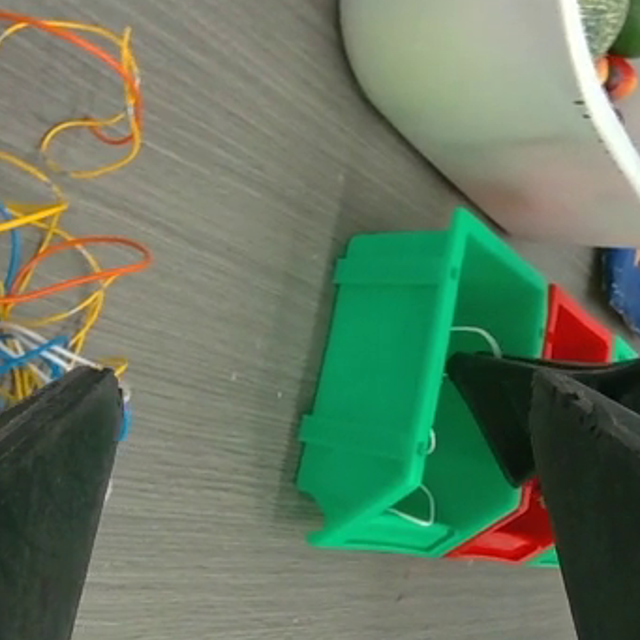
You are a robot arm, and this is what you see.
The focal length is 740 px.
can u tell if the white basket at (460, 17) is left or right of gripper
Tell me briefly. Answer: Right.
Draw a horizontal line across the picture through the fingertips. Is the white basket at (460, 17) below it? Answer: No.
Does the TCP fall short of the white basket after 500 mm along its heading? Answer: No.
